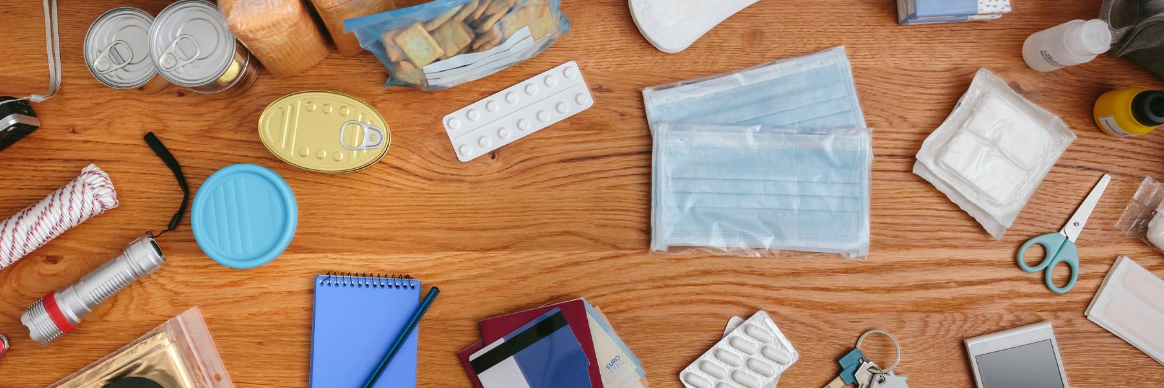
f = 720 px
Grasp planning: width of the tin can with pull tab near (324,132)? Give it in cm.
6.1 cm, roughly.

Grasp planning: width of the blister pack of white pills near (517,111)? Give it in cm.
4.1 cm, roughly.

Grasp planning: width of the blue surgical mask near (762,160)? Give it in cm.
17.8 cm, roughly.

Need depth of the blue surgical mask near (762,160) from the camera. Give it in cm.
59.0 cm.

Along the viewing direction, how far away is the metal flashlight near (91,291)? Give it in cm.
That's 53.6 cm.

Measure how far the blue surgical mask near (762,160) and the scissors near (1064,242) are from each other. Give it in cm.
Straight line: 26.2 cm.

